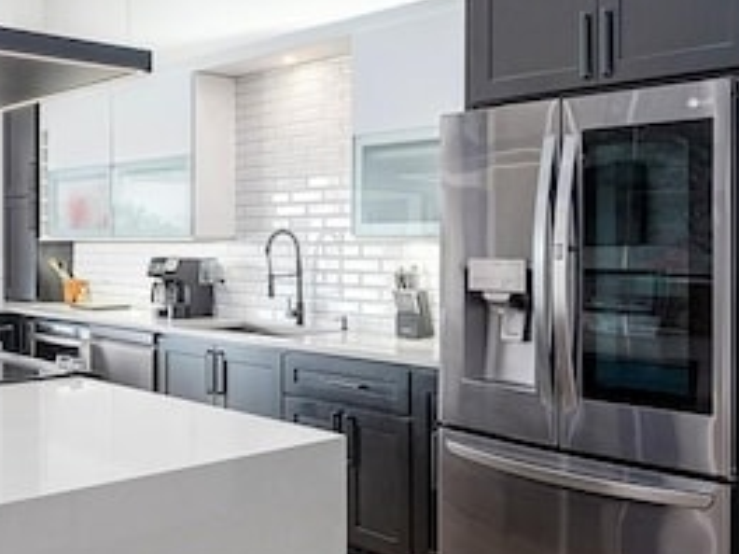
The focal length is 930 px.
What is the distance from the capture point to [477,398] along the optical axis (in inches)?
122

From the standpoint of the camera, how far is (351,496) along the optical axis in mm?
3713

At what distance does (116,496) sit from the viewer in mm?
1489

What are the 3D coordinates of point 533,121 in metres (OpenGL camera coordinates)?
(0.47, 0.47, -2.92)

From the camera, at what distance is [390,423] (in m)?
3.54

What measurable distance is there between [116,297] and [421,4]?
3004 millimetres

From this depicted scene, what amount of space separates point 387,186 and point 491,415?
116cm

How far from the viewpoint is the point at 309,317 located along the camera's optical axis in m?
4.60

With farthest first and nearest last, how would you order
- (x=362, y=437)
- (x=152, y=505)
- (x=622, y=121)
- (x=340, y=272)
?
(x=340, y=272), (x=362, y=437), (x=622, y=121), (x=152, y=505)

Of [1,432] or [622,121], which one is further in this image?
[622,121]

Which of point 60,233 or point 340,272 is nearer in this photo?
point 340,272

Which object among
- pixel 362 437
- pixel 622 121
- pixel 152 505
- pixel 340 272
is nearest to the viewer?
pixel 152 505

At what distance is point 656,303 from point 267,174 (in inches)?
97.4

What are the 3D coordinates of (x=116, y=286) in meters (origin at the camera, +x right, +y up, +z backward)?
(-1.63, -0.07, -5.82)

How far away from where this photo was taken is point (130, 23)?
18.2ft

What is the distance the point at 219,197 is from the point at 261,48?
2.82 ft

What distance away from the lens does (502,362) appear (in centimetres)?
304

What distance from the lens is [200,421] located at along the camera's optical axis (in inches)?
80.0

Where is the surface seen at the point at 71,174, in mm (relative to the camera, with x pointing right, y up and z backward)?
(-1792, 616, -5385)

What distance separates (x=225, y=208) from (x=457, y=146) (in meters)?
2.03

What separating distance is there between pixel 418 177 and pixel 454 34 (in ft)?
1.82

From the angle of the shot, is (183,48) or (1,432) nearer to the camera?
(1,432)

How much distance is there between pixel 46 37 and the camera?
7.08 ft
